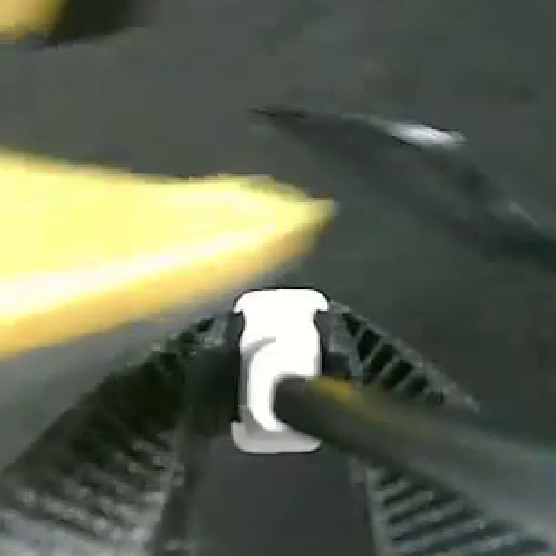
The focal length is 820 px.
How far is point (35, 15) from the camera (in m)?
0.120
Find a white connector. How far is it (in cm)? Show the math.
Pixel: (280, 344)
Opposite edges: (243, 370), (319, 372)
Span in pixels = sqrt((319 - 243)^2 + (372 - 370)^2) = 76 px
Actual span ≈ 1.1 cm
Depth = focal length * actual span / span in pixels = 820 * 1.1 / 76 = 11.9 cm
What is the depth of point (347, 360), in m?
0.122
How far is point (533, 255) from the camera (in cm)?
26.0
